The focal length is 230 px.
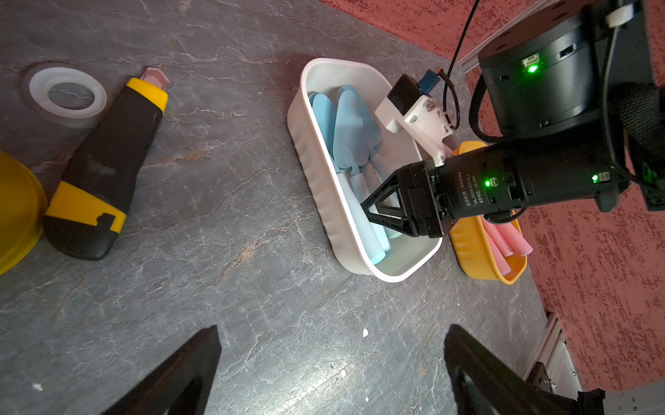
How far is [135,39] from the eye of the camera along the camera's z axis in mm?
218

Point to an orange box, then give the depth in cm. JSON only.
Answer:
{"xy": [471, 251], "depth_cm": 40.4}

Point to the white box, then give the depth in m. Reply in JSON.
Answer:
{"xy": [325, 187], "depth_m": 0.249}

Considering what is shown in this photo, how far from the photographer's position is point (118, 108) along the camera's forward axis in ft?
0.611

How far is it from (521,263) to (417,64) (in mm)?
449

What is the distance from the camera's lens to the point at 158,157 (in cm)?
20.6

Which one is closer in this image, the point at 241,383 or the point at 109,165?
the point at 109,165

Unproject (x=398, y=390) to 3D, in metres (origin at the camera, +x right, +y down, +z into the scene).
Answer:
(0.086, 0.216, 0.290)

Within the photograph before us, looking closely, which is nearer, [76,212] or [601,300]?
[76,212]

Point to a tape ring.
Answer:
(66, 93)

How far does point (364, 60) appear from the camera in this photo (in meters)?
0.423

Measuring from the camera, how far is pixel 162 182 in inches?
8.00

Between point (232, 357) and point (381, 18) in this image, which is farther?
point (381, 18)

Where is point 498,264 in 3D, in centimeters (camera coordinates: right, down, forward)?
(27.7, 9.1, 38.2)

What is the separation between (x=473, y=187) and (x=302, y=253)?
17.7cm

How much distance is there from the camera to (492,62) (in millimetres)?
152

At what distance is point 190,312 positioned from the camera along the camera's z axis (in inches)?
7.56

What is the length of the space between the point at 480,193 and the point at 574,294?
70.7 centimetres

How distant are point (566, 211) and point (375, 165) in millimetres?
619

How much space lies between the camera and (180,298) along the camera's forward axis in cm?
19.1
